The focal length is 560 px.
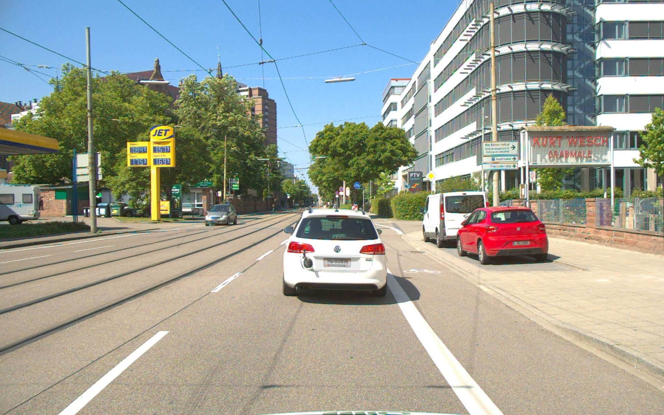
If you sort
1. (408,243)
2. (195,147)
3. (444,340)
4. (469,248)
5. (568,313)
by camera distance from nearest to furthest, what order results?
(444,340) < (568,313) < (469,248) < (408,243) < (195,147)

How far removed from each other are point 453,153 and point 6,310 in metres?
57.1

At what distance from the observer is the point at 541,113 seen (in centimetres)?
4316

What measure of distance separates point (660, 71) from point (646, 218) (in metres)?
42.6

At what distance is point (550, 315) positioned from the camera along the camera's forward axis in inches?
307

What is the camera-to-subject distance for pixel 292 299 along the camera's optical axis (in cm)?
881

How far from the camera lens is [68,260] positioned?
16.7 m

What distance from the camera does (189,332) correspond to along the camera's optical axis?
6630 millimetres

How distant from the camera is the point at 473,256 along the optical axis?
16.1 meters

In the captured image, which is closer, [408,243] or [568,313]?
[568,313]

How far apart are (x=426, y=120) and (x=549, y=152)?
4957cm

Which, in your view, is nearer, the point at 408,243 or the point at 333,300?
the point at 333,300

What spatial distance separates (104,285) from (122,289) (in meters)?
0.68

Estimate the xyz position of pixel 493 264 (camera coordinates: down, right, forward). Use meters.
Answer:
(1.44, 3.92, 14.00)

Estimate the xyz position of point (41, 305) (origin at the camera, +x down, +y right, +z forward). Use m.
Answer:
(1.50, -4.58, 8.65)

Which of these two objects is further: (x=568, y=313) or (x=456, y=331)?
(x=568, y=313)

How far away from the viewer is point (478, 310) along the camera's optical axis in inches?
323

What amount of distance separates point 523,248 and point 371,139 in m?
37.9

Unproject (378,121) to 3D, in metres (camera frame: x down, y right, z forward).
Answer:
(-7.95, 4.16, 56.36)

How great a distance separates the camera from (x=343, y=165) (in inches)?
2080

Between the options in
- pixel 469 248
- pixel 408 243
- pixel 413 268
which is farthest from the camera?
pixel 408 243

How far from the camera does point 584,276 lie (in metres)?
10.9

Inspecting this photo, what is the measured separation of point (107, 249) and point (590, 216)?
16.5 metres
